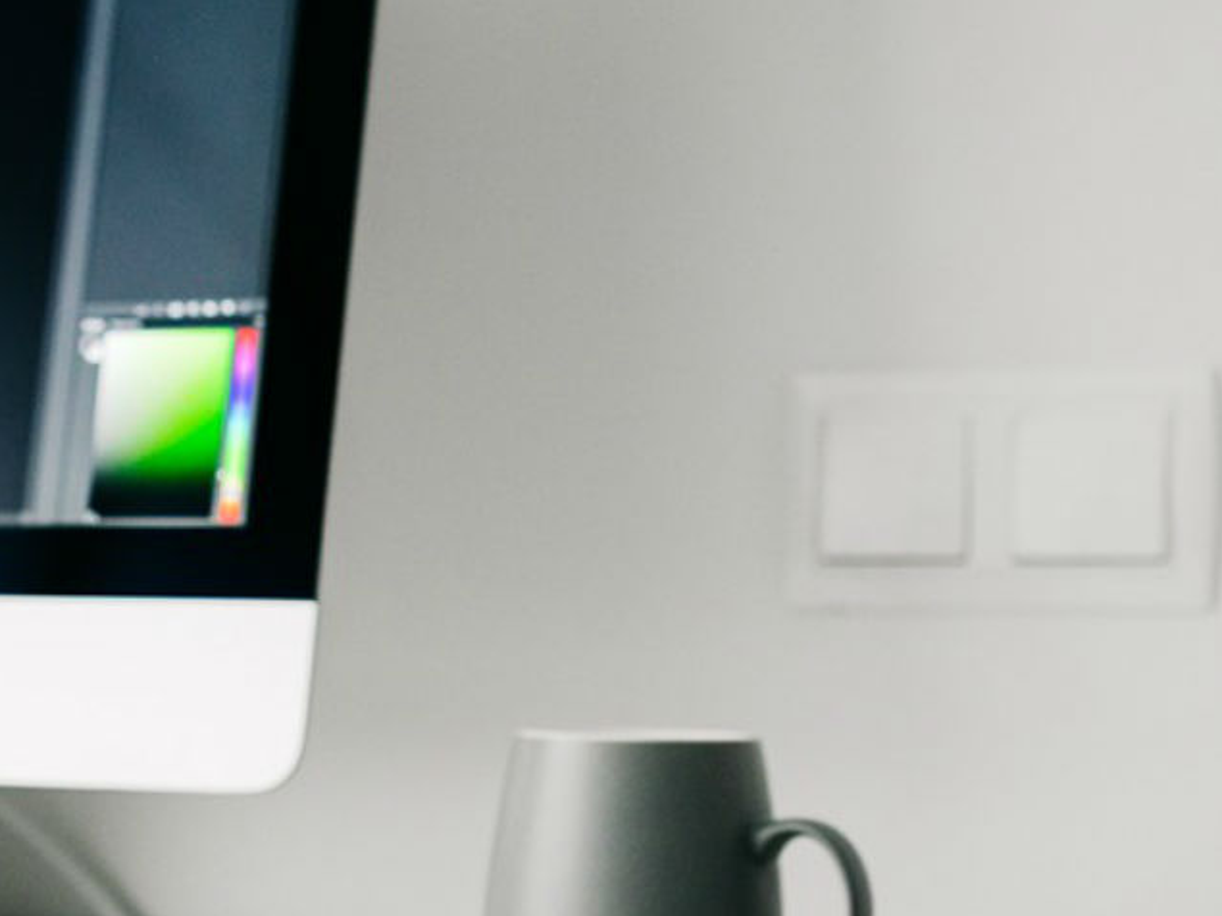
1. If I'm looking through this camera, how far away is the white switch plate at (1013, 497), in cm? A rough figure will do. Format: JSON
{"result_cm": 107}
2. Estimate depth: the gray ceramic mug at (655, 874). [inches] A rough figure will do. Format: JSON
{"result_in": 35}
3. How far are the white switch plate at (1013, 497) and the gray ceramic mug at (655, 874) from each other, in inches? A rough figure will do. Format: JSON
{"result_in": 11}
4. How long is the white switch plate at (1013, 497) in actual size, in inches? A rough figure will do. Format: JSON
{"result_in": 6}
